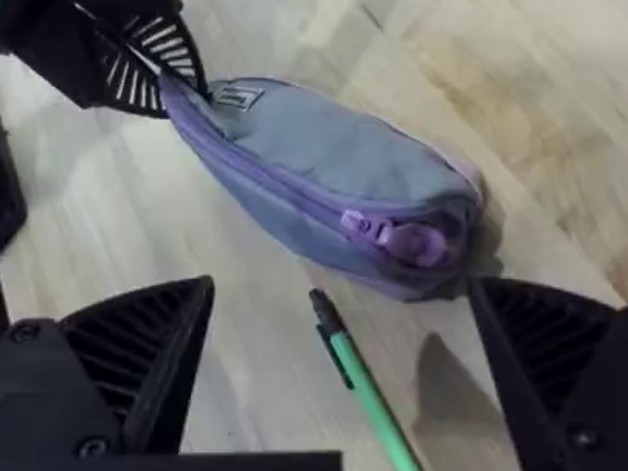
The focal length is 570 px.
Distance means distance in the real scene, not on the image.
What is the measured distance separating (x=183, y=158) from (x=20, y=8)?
174 mm

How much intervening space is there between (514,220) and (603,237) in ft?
0.146

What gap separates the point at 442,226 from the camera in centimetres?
26.0

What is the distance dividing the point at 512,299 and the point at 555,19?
209 mm

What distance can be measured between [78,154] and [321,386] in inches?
13.93

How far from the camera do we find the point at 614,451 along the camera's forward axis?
0.101m

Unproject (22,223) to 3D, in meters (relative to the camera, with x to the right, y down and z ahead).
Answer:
(-0.297, -0.012, 0.590)

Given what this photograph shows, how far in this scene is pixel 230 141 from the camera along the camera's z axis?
11.81 inches

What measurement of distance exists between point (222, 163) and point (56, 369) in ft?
0.587

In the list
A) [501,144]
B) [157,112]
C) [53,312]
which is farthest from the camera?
[53,312]

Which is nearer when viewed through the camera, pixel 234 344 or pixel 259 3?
pixel 234 344

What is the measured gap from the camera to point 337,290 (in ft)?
1.157

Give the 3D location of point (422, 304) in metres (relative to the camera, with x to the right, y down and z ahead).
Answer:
(0.061, 0.039, 0.317)

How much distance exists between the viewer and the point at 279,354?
0.369 metres

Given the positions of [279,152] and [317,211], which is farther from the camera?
[279,152]

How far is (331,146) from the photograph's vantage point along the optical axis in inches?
11.08

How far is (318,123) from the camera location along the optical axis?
30.0cm

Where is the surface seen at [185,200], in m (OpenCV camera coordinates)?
(-0.101, -0.027, 0.451)

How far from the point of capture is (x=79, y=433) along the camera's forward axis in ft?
0.368

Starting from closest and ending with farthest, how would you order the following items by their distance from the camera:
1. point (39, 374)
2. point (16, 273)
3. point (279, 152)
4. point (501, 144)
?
1. point (39, 374)
2. point (279, 152)
3. point (501, 144)
4. point (16, 273)

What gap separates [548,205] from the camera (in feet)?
0.939

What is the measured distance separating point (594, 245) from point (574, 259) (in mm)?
11

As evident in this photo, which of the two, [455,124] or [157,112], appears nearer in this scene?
[455,124]
